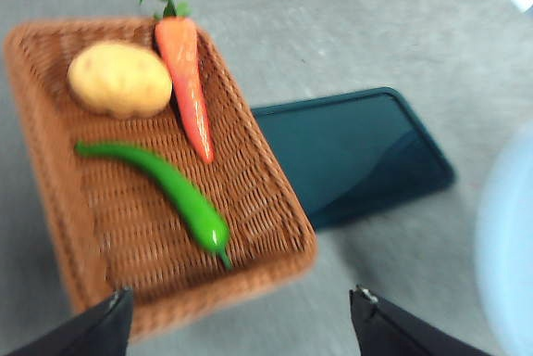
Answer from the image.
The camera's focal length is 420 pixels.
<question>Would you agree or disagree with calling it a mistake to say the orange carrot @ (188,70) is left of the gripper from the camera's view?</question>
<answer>disagree</answer>
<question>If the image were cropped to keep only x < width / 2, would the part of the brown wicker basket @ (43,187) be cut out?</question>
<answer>no</answer>
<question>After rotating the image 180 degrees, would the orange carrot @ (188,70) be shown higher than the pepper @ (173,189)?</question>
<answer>no</answer>
